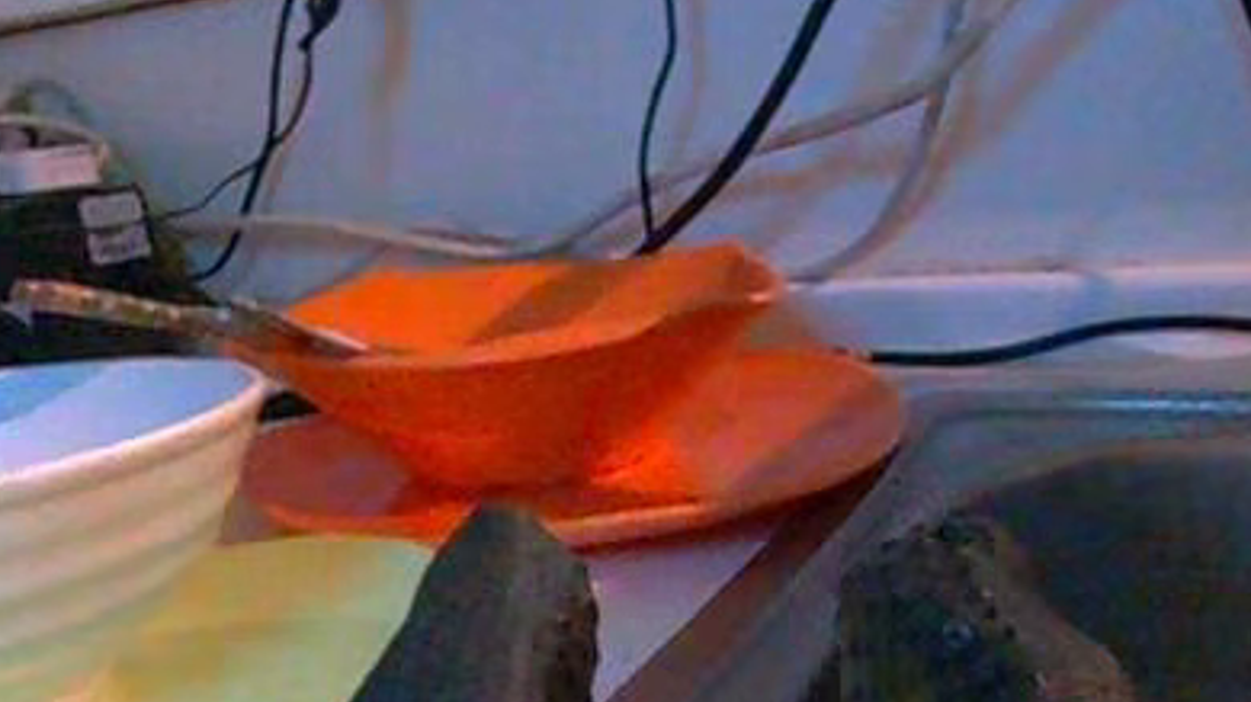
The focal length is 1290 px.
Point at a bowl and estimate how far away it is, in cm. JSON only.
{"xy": [524, 386], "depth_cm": 39.7}
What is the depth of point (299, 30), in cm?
64.6
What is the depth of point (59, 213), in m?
0.657
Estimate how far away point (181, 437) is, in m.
0.259
